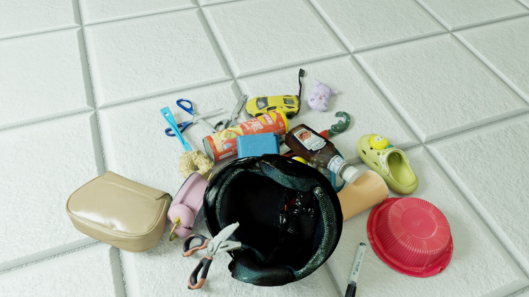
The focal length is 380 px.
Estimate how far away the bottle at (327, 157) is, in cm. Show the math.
Edge pixels: (289, 130), (357, 178)
Real size across the line of sight ≈ 19.5 cm
Size in pixels = sqrt((357 - 289)^2 + (178 - 130)^2) = 83 px
Depth = focal length * real size / size in pixels = 380 * 19.5 / 83 = 89.3 cm
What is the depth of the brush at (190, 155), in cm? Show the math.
Edge pixels: (159, 111), (209, 172)
Real size across the line of sight ≈ 19.9 cm
Size in pixels = sqrt((209 - 159)^2 + (172 - 111)^2) = 79 px
Depth = focal length * real size / size in pixels = 380 * 19.9 / 79 = 95.7 cm
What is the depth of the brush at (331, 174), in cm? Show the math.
Edge pixels: (316, 166), (337, 192)
Real size across the line of sight ≈ 8.1 cm
Size in pixels = sqrt((337 - 316)^2 + (192 - 166)^2) = 33 px
Depth = focal length * real size / size in pixels = 380 * 8.1 / 33 = 93.3 cm
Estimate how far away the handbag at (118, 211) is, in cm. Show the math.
Edge pixels: (69, 195), (163, 231)
Real size across the line of sight ≈ 21.4 cm
Size in pixels = sqrt((163 - 69)^2 + (231 - 195)^2) = 101 px
Depth = focal length * real size / size in pixels = 380 * 21.4 / 101 = 80.5 cm
